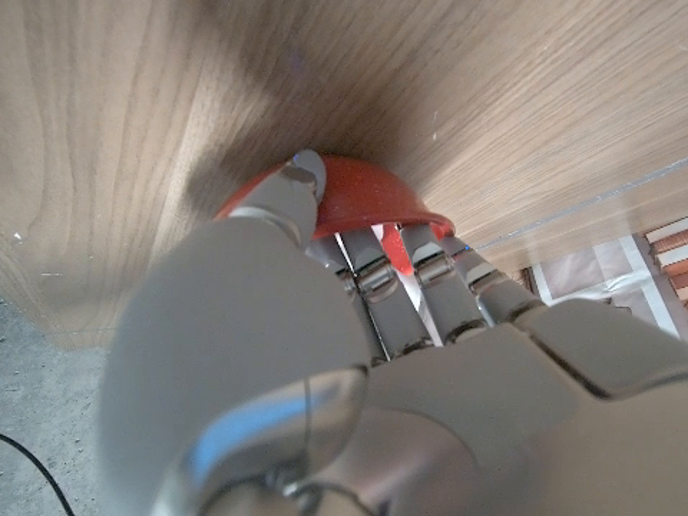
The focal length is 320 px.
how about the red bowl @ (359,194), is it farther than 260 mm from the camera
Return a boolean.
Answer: false
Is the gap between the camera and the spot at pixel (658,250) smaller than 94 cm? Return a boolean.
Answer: true
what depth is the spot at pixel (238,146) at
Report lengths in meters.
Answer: around 0.152 m
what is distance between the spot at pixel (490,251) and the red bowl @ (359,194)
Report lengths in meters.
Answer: around 0.346 m
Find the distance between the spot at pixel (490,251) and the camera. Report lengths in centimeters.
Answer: around 41.4 cm
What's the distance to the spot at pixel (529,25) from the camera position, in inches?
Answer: around 4.5 in
